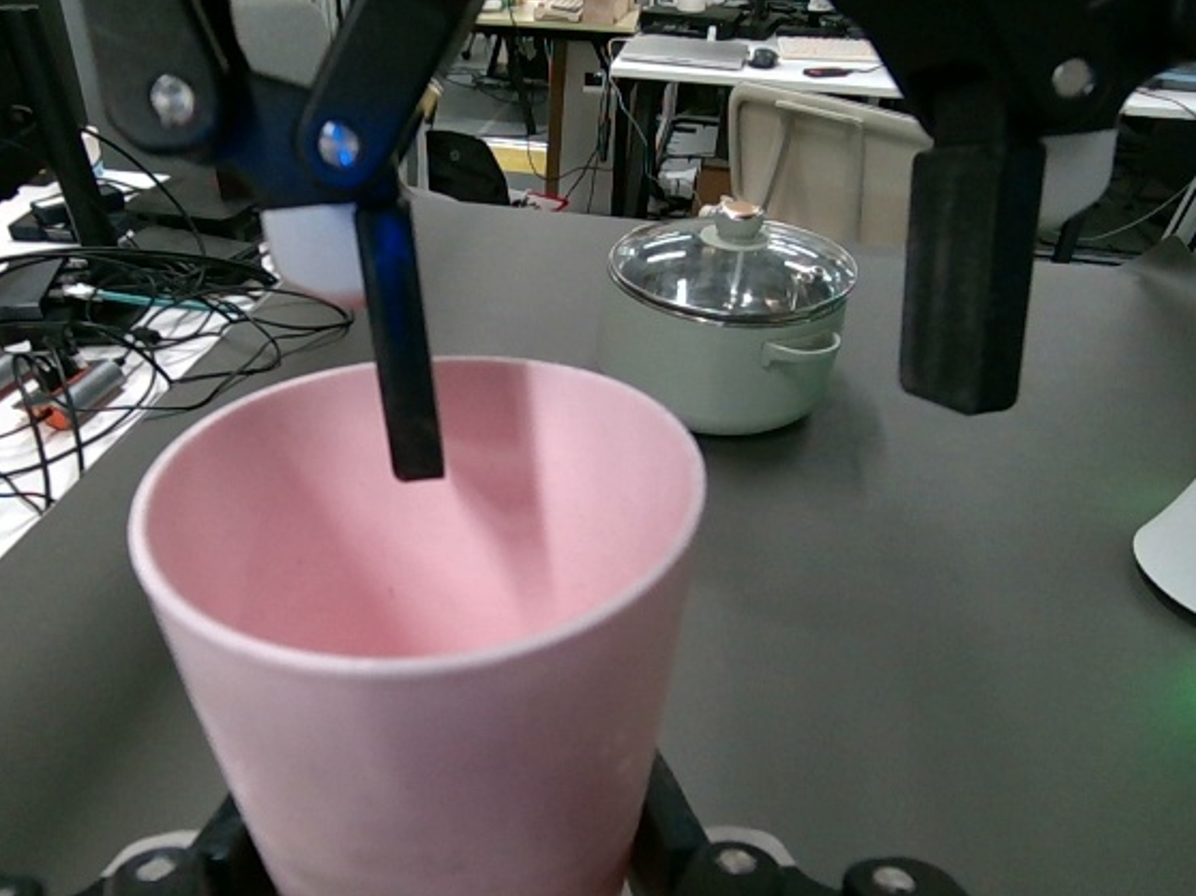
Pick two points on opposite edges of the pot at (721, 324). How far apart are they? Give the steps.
Real size ≈ 21.5 cm
Edges: (615, 283), (835, 353)
Apparent size = √((835 − 615)² + (353 − 283)²) = 231 px
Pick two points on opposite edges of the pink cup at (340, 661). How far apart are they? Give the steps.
Real size ≈ 5.9 cm
Edges: (164, 628), (658, 723)
Apparent size = √((658 − 164)² + (723 − 628)²) = 503 px
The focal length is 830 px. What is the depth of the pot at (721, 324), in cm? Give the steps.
Distance = focal length × real size ÷ apparent size = 830 × 21.5 ÷ 231 = 77.3 cm
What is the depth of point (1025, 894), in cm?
48.4
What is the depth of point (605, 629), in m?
0.083
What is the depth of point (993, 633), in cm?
64.1
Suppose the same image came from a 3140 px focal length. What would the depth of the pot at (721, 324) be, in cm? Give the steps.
Distance = focal length × real size ÷ apparent size = 3140 × 21.5 ÷ 231 = 292.3 cm
